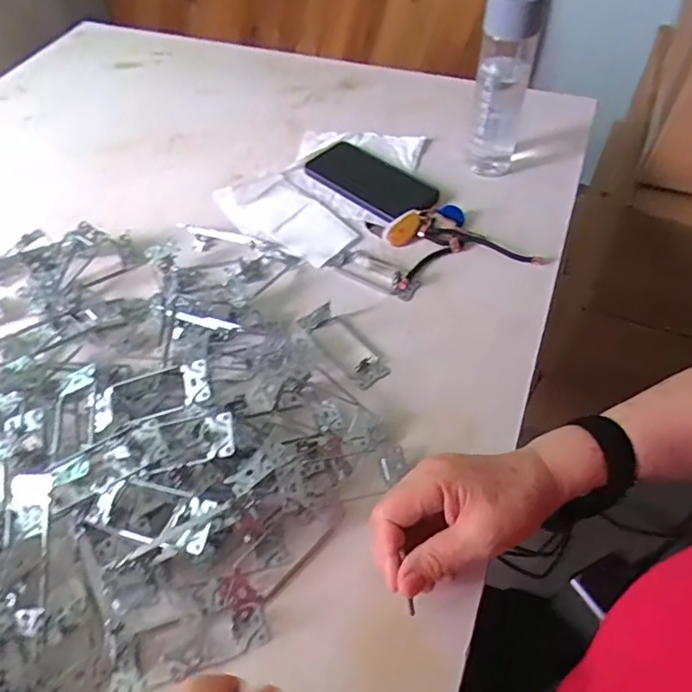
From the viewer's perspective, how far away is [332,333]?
1.744 ft

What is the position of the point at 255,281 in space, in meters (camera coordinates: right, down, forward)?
(-0.096, -0.069, 0.583)

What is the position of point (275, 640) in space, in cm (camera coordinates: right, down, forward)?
(-4.8, 20.2, 37.6)

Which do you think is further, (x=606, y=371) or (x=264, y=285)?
(x=606, y=371)

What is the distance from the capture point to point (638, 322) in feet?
2.94

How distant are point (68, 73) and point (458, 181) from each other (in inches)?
24.22

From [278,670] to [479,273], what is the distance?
1.348ft

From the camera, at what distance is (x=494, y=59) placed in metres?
0.58

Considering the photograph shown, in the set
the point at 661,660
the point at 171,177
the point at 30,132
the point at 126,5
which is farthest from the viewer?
the point at 126,5

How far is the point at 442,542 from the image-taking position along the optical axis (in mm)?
355

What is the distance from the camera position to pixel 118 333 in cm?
55.1

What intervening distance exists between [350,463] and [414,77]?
2.003 feet

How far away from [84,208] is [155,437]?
44.4 centimetres

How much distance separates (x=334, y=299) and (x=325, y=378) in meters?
0.11

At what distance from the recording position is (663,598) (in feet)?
0.85

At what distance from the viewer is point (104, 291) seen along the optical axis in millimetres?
573

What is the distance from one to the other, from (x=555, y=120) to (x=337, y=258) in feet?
1.40

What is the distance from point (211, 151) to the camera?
0.71m

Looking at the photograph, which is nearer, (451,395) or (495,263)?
(451,395)

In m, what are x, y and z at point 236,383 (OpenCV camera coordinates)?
(-0.100, 0.035, 0.502)

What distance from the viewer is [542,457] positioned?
1.252 ft

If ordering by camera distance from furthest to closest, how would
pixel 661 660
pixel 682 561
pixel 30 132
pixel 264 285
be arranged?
pixel 30 132 → pixel 264 285 → pixel 682 561 → pixel 661 660

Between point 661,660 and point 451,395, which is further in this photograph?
point 451,395
